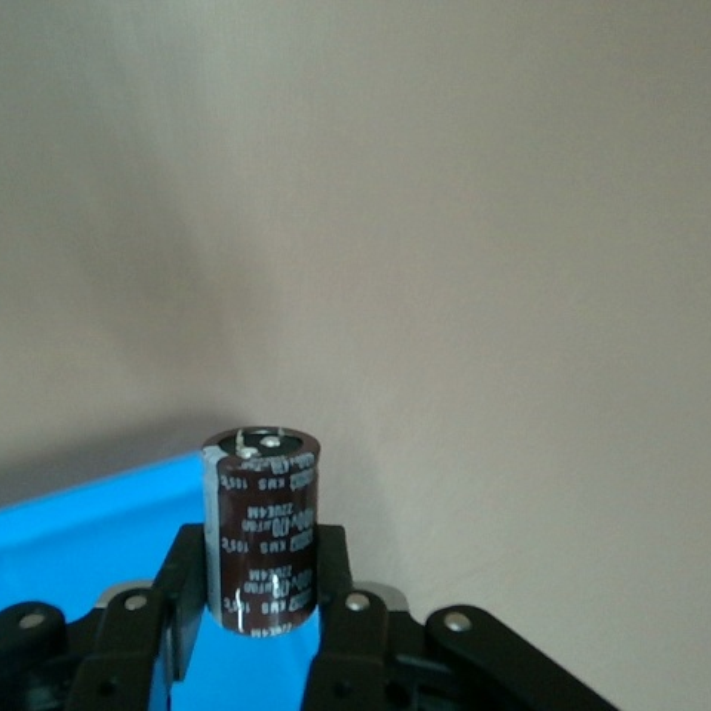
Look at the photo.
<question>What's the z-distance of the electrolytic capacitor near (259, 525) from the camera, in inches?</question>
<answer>5.5</answer>
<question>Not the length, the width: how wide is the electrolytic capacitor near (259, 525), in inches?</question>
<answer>1.1</answer>
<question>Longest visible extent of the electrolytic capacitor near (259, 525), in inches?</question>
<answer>2.1</answer>
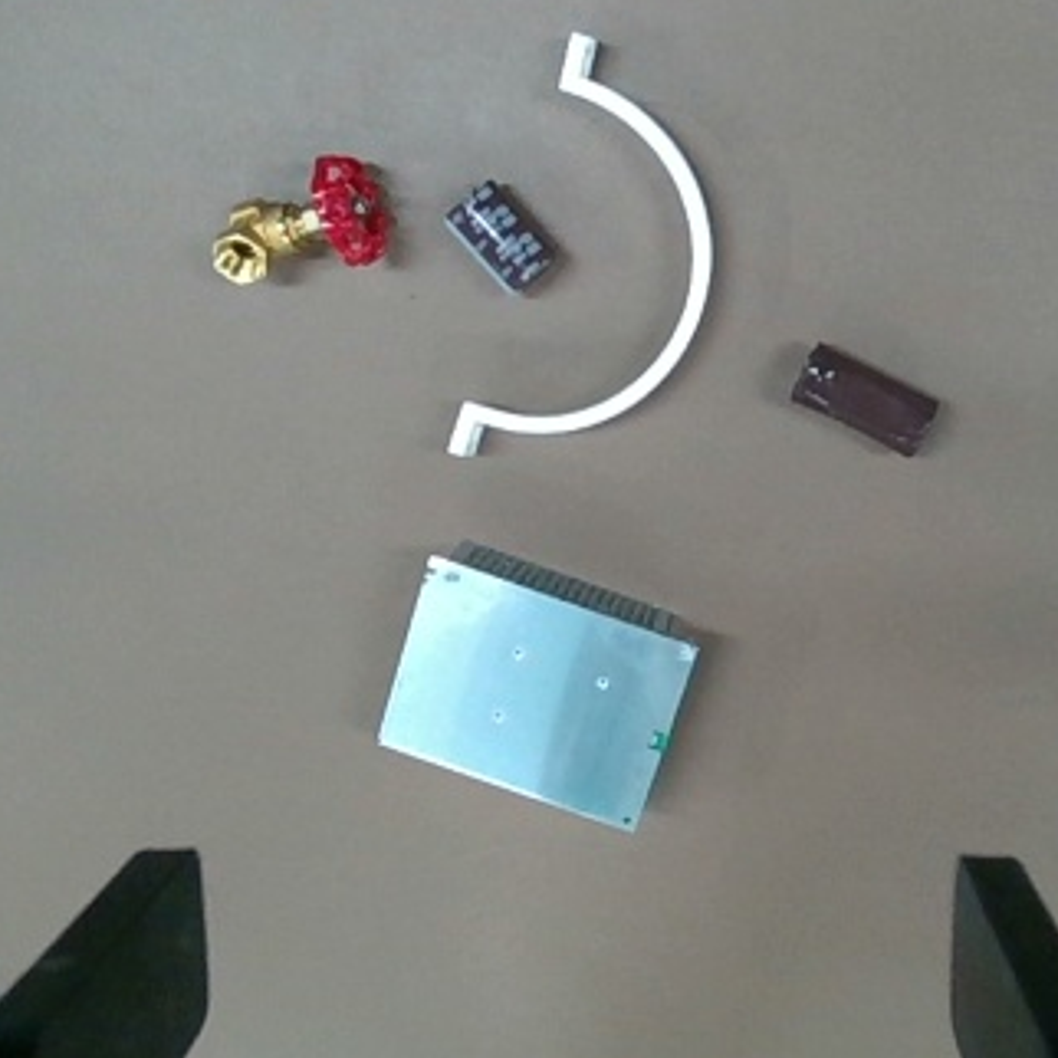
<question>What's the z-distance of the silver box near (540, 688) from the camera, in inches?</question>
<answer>23.3</answer>
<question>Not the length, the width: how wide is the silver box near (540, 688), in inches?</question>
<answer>5.2</answer>
